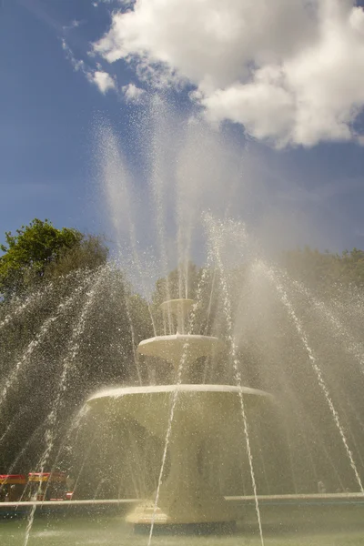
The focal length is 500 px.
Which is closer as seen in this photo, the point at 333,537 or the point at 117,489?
the point at 333,537

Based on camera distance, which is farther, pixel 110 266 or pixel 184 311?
pixel 110 266

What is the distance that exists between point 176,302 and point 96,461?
6103 millimetres

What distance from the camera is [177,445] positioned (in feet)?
25.5

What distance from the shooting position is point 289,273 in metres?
17.4

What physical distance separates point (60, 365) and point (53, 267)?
4.91 meters

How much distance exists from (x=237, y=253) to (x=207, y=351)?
9.06 m

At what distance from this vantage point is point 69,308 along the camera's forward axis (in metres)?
16.9

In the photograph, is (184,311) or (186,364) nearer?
(186,364)

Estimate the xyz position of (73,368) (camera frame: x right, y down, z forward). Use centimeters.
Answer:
(-348, 304, 1584)

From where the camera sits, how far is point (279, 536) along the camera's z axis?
6.50 m

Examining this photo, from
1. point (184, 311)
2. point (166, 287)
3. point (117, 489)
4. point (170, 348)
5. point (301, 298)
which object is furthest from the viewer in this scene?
point (166, 287)

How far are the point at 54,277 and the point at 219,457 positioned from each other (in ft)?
28.6

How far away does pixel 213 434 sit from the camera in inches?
311

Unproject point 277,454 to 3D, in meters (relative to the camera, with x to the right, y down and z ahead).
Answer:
(2.58, 4.93, 13.46)

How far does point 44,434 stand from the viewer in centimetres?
1491

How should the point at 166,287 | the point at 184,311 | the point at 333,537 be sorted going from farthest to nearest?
the point at 166,287 > the point at 184,311 > the point at 333,537

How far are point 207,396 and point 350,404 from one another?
880 cm

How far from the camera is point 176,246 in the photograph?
15.6m

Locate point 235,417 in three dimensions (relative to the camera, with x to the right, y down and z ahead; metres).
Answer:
(0.81, 2.19, 7.52)

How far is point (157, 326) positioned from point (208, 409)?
11283mm

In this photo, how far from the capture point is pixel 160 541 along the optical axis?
247 inches

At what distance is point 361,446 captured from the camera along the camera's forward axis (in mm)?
13664
